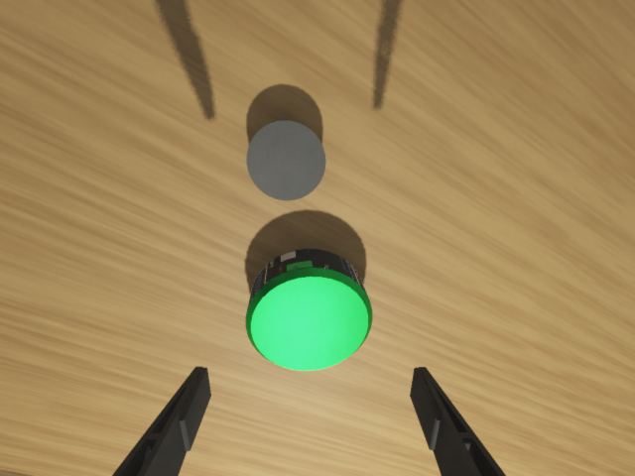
How far above or below the gripper's pointing line does point (314, 99) sit in the in-hand camera? Measure in inches.
Answer: up: 4.3 inches
Out of the cap seen at (286, 160) and the can seen at (308, 310), which is closer to the end effector?
Answer: the can
Depth estimate for point (314, 99), please. Measure in inches.
Answer: 6.8 inches
Along the gripper's pointing direction, how far is the fingertip plane from point (520, 448)? Measure in inches.
Answer: 5.5 inches
Is the gripper currently to the right of point (520, 448), so that it must move left? True or false?
Answer: false
What's the distance from the claw tips to point (4, 310)? Measure in inches.
Answer: 9.3 inches
For point (520, 448), give the up-or-down offset from the gripper's boresight in the wrist image. Measure in inches.
Answer: down: 9.7 inches
